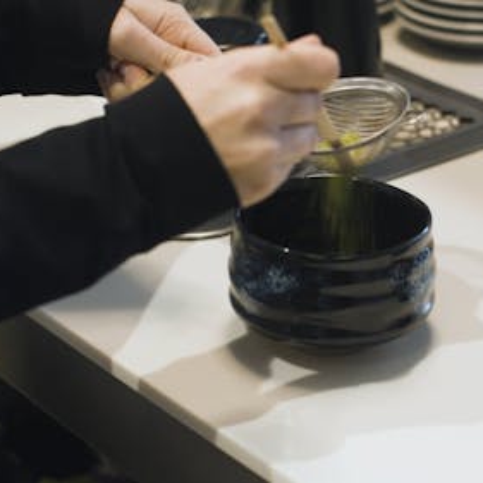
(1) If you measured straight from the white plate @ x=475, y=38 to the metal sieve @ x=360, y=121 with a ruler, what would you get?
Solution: 0.35m.
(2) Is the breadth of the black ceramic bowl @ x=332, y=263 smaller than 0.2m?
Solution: Yes.
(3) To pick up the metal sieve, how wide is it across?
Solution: 0.07m.
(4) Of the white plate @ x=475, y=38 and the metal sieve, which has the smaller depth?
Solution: The metal sieve.
